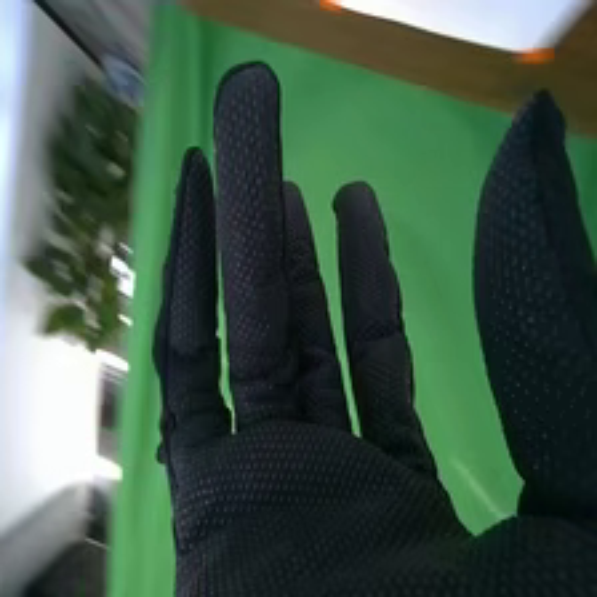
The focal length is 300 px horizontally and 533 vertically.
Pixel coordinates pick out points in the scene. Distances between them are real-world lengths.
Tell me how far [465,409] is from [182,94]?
1.232m

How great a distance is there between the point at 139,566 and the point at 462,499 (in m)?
1.244

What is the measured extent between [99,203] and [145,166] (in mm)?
1631

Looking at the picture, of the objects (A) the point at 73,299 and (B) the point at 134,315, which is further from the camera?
(A) the point at 73,299

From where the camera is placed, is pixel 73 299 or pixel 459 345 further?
pixel 73 299

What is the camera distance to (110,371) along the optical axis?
3260mm

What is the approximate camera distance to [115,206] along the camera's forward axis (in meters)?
2.455

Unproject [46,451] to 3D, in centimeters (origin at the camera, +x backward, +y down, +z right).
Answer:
(-265.7, 77.7, -226.9)

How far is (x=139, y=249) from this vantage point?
3.801ft

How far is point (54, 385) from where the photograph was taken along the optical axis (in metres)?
2.648

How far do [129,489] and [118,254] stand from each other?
1.789m

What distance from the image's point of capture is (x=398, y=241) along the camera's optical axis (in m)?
1.112

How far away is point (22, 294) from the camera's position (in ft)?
7.539

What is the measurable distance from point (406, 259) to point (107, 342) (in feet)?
8.338

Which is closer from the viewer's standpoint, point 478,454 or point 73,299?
point 478,454

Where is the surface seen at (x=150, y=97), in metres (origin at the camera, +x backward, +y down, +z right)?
(-1.146, -0.430, -0.578)

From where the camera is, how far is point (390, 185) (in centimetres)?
111.6

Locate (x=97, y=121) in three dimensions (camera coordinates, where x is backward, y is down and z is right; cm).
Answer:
(-237.3, -78.5, -162.4)

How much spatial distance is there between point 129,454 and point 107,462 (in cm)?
265.2

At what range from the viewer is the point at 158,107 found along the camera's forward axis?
1132 millimetres

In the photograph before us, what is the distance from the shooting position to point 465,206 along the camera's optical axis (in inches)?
41.73
